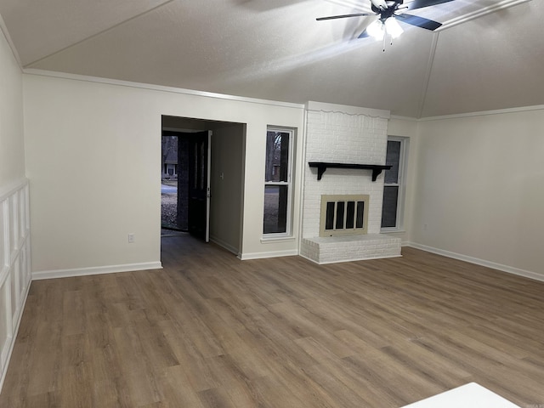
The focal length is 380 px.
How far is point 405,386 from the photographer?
8.02ft

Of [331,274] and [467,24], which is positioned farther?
[331,274]

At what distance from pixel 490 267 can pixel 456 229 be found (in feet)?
2.53

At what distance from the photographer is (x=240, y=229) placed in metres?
5.50

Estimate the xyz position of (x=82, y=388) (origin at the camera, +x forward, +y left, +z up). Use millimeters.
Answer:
(2277, 1143, -1112)

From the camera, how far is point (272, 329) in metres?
3.21

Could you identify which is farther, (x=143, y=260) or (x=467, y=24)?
(x=143, y=260)

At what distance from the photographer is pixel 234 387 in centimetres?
237

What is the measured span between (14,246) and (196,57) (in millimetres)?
2535

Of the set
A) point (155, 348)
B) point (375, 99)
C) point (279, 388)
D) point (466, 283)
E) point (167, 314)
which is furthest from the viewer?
point (375, 99)

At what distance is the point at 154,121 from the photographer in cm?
461

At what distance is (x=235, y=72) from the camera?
450cm

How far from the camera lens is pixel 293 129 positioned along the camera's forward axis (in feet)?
18.7

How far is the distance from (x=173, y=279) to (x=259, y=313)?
4.50 ft

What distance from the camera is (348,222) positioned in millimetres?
6141

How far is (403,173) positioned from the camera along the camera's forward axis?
269 inches

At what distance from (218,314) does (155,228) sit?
1.78 m

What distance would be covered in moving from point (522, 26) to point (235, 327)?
13.1ft

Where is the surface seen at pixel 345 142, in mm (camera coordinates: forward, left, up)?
(5887, -1144, 958)

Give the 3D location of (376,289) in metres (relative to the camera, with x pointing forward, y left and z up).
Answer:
(4.36, -1.21, -0.98)

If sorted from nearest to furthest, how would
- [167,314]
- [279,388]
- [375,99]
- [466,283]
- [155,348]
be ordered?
[279,388]
[155,348]
[167,314]
[466,283]
[375,99]

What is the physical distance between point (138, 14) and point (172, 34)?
1.40ft

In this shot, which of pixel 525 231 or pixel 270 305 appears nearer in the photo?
pixel 270 305
